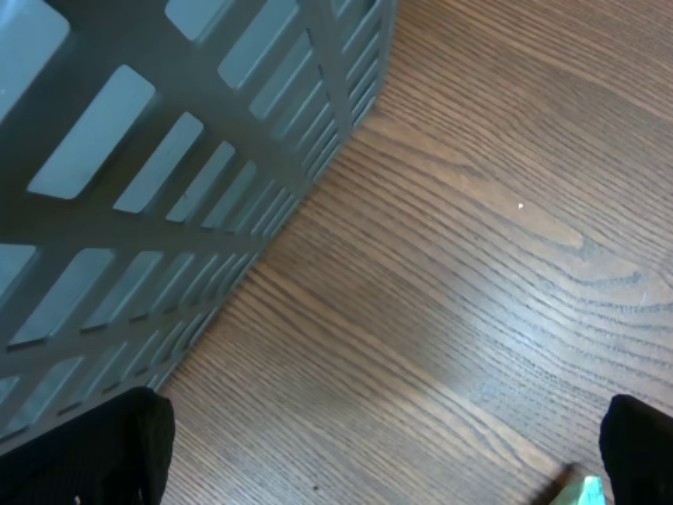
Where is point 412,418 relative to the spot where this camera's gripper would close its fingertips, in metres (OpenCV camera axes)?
(0.038, 0.068, 0.180)

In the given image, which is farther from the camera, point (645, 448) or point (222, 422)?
point (222, 422)

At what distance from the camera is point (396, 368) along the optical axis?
27.9 cm

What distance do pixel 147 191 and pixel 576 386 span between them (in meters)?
0.256

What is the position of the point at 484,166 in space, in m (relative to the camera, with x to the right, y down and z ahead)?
(0.093, -0.054, 0.278)

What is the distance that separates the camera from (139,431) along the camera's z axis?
3.56 inches

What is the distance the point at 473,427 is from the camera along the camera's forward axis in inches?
10.58

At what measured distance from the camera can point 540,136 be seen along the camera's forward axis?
10.77 inches

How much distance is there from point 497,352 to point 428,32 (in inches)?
8.18

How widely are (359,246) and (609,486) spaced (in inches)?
8.20

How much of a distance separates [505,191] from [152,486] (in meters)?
0.244

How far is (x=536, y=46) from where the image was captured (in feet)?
0.911

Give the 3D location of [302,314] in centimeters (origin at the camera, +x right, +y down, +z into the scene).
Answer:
(-2.1, 3.9, 29.0)

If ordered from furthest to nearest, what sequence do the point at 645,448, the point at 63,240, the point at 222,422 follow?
the point at 222,422 > the point at 63,240 > the point at 645,448

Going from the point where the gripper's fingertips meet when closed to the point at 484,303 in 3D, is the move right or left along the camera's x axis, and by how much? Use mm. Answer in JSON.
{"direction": "right", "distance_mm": 82}

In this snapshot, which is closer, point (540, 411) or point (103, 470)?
point (103, 470)

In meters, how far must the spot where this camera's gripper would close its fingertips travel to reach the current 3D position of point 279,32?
0.103

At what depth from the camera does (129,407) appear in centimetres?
8.9

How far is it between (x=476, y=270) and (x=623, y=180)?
10.7cm

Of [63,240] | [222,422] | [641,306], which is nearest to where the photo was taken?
[63,240]

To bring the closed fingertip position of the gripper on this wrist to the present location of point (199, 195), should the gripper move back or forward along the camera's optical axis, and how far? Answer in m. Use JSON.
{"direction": "forward", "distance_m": 0.063}

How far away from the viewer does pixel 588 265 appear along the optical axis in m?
0.264

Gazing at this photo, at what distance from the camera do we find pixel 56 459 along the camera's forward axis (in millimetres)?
71

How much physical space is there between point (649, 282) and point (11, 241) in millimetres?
302

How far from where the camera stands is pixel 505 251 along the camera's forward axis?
27.3 cm

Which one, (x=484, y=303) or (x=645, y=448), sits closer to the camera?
(x=645, y=448)

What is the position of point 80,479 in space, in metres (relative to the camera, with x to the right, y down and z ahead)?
(-0.040, 0.036, 0.076)
